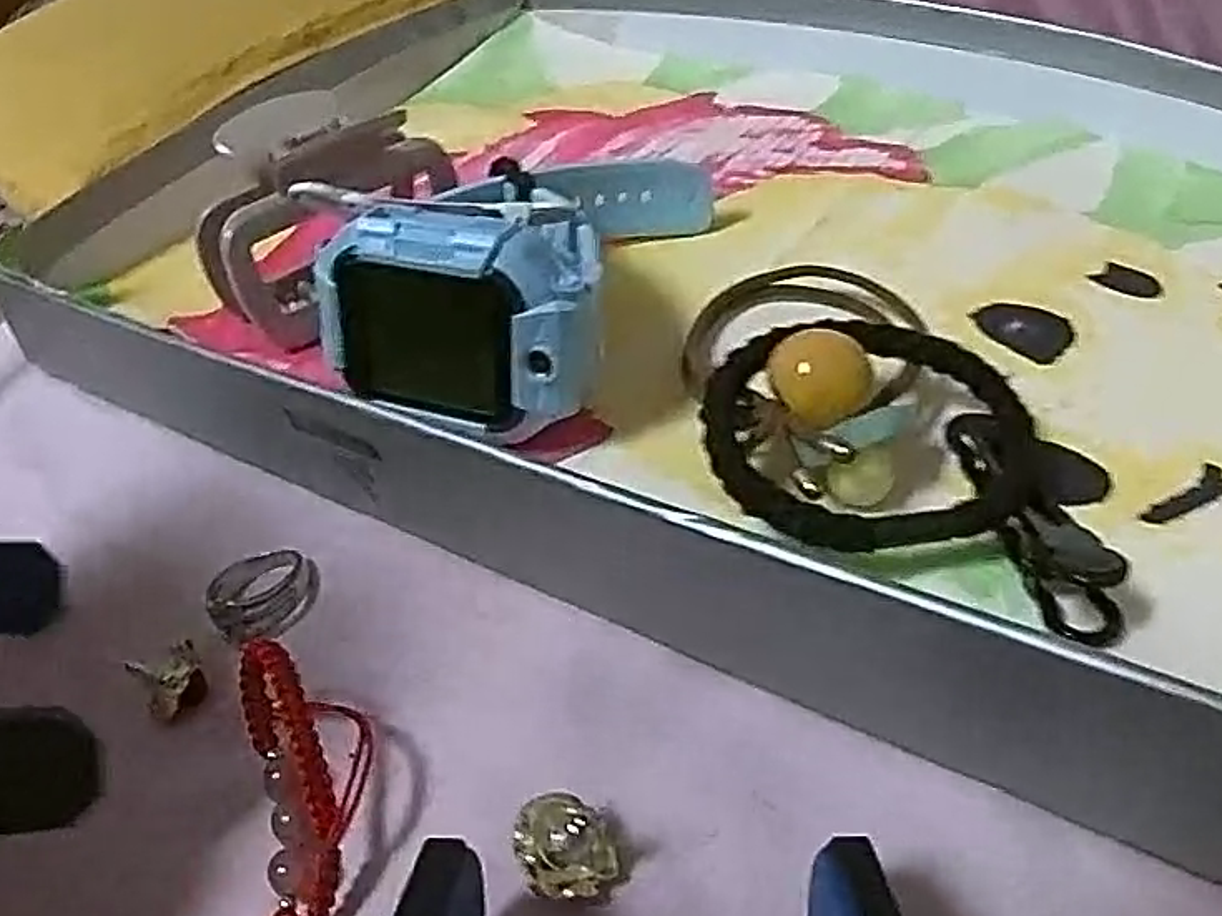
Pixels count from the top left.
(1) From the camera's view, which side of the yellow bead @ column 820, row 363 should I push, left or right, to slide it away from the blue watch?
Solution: left
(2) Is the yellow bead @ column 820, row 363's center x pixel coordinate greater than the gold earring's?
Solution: yes
